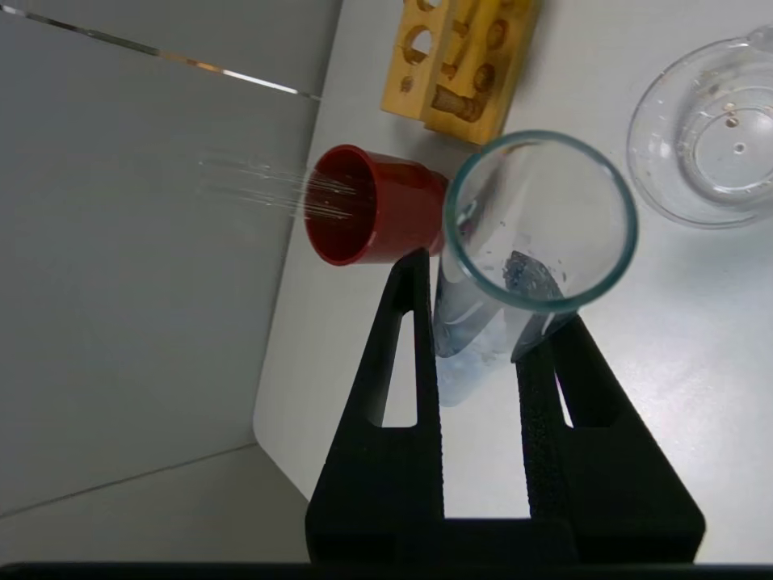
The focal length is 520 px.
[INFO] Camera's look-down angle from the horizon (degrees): 44°
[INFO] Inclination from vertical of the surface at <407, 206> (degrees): 6°
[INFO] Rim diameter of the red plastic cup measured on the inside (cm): 7.4 centimetres
